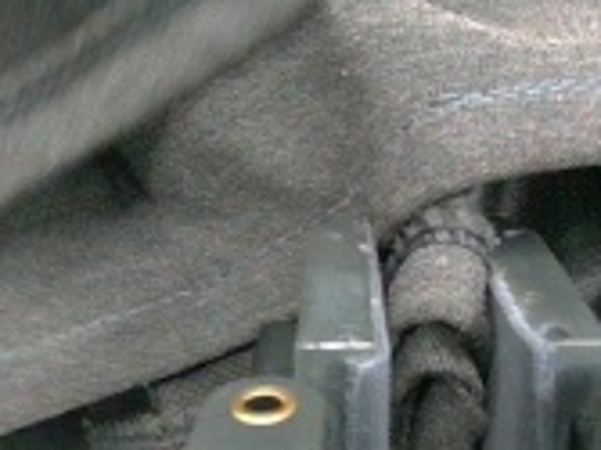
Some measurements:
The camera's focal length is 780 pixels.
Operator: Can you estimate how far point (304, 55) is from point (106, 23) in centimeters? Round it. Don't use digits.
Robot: three centimetres
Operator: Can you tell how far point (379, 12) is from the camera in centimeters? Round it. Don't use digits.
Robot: ten centimetres
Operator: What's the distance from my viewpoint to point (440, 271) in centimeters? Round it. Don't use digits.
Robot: nine centimetres
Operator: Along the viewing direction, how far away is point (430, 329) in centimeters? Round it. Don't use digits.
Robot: nine centimetres
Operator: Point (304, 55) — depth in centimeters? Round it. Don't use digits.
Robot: eleven centimetres
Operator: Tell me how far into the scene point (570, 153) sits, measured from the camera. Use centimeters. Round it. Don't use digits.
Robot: nine centimetres
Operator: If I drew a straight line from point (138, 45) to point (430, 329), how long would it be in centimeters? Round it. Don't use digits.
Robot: five centimetres
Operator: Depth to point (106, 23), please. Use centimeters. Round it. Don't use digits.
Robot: ten centimetres
